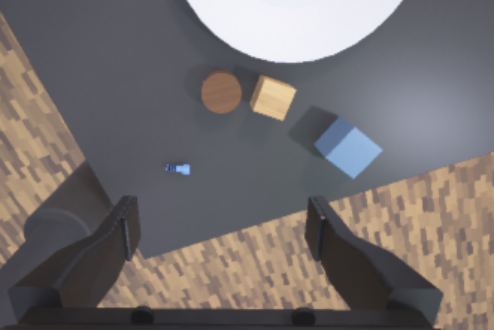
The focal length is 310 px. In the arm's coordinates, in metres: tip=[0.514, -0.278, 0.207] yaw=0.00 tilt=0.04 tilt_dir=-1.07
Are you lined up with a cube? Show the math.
Cube: at (272, 97)
Where the gripper would land: (218, 96)
Offset right in the image: about 0.057 m
Offset up in the image: about 0.000 m
Image right, in the arm's axes = (cos(yaw), sin(yaw)) = (cos(0.00), sin(0.00)) = (1.000, 0.000)
Image up, in the arm's axes = (-sin(yaw), cos(yaw)) = (0.000, 1.000)
Move = offset right * image right + offset up * image up = 0.057 * (1.000, 0.000) + 0.000 * (0.000, 1.000) = (0.057, 0.000) m
Goal = tip + move = (0.514, -0.278) + (0.057, 0.000) = (0.571, -0.278) m
Distance to move = sqrt(0.057^2 + 0.000^2) = 0.057 m
Lined up (within 0.02 m)? 0.057 >= 0.02, so no
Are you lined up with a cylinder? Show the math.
Cylinder: at (221, 91)
Where the gripper would land: (218, 96)
Offset right in the image: about 0.004 m
Offset up in the image: about 0.005 m
Image right, in the arm's axes = (cos(yaw), sin(yaw)) = (cos(0.00), sin(0.00)) = (1.000, 0.000)
Image up, in the arm's axes = (-sin(yaw), cos(yaw)) = (0.000, 1.000)
Move = offset right * image right + offset up * image up = 0.004 * (1.000, 0.000) + 0.005 * (0.000, 1.000) = (0.004, 0.005) m
Goal = tip + move = (0.514, -0.278) + (0.004, 0.005) = (0.518, -0.273) m
Distance to move = sqrt(0.004^2 + 0.005^2) = 0.006 m
Lined up (within 0.02 m)? 0.006 < 0.02, so yes
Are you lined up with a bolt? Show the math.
Bolt: at (179, 169)
Where the gripper would land: (218, 96)
Offset right in the image: about -0.048 m
Offset up in the image: about -0.093 m
Image right, in the arm's axes = (cos(yaw), sin(yaw)) = (cos(0.00), sin(0.00)) = (1.000, 0.000)
Image up, in the arm's axes = (-sin(yaw), cos(yaw)) = (0.000, 1.000)
Move = offset right * image right + offset up * image up = -0.048 * (1.000, 0.000) + (-0.093) * (0.000, 1.000) = (-0.048, -0.093) m
Goal = tip + move = (0.514, -0.278) + (-0.048, -0.093) = (0.466, -0.371) m
Distance to move = sqrt((-0.048)^2 + (-0.093)^2) = 0.105 m
Lined up (within 0.02 m)? 0.105 >= 0.02, so no
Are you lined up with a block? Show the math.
Block: at (346, 147)
Where the gripper would land: (218, 96)
Offset right in the image: about 0.139 m
Offset up in the image: about -0.052 m
Image right, in the arm's axes = (cos(yaw), sin(yaw)) = (cos(0.00), sin(0.00)) = (1.000, 0.000)
Image up, in the arm's axes = (-sin(yaw), cos(yaw)) = (0.000, 1.000)
Move = offset right * image right + offset up * image up = 0.139 * (1.000, 0.000) + (-0.052) * (0.000, 1.000) = (0.139, -0.052) m
Goal = tip + move = (0.514, -0.278) + (0.139, -0.052) = (0.653, -0.330) m
Distance to move = sqrt(0.139^2 + (-0.052)^2) = 0.148 m
Lined up (within 0.02 m)? 0.148 >= 0.02, so no
